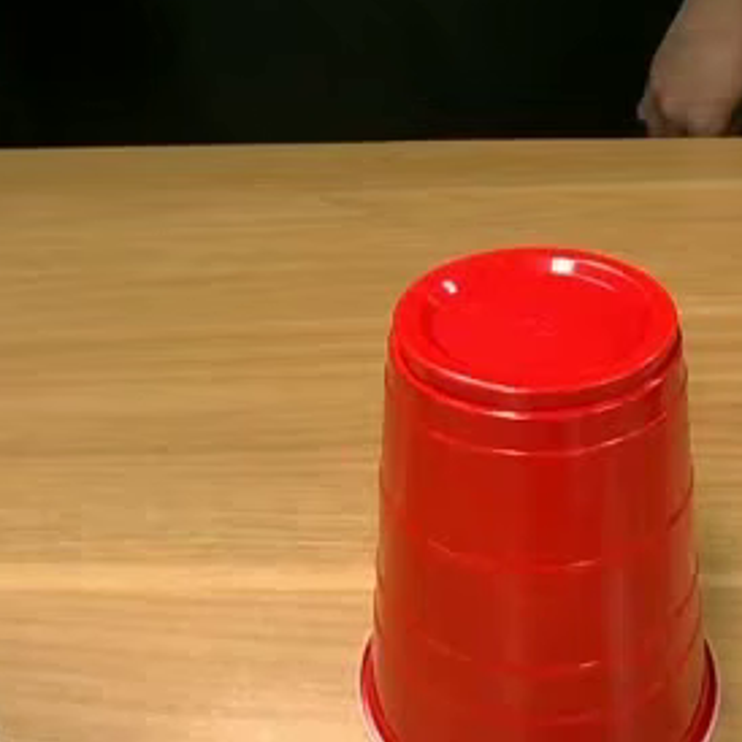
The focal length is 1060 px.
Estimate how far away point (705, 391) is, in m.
0.40
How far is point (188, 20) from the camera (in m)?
0.66
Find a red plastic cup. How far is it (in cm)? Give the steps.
Position in the image: (540, 681)
Edge pixels: (380, 538), (691, 538)
Size in pixels = 691 - 380 = 311 px
True size ≈ 7.1 cm
Distance = focal length · true size / size in pixels = 1060 · 7.1 / 311 = 24.2 cm
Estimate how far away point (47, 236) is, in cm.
52.7
